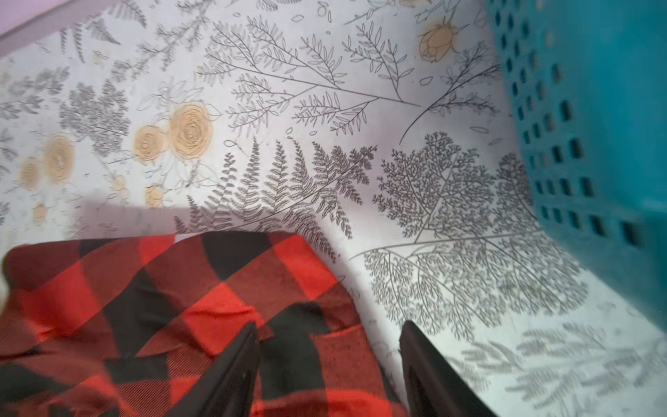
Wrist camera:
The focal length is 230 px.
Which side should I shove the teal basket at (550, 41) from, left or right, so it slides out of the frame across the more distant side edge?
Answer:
right
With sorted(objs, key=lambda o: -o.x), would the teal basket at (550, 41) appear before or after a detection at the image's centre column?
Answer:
before
